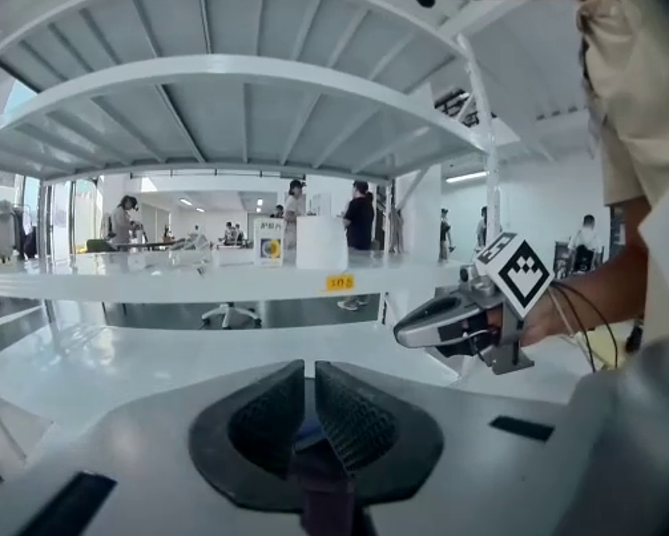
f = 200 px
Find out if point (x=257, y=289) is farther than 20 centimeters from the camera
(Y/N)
Y
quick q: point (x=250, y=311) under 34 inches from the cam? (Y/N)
N
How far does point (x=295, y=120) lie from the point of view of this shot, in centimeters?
Around 49.2 centimeters.
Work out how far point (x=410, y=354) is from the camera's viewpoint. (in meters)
That's 0.837 meters.
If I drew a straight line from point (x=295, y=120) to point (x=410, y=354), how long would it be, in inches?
My estimate is 38.4 inches.
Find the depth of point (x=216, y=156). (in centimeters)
I'd say 67.7 centimeters.
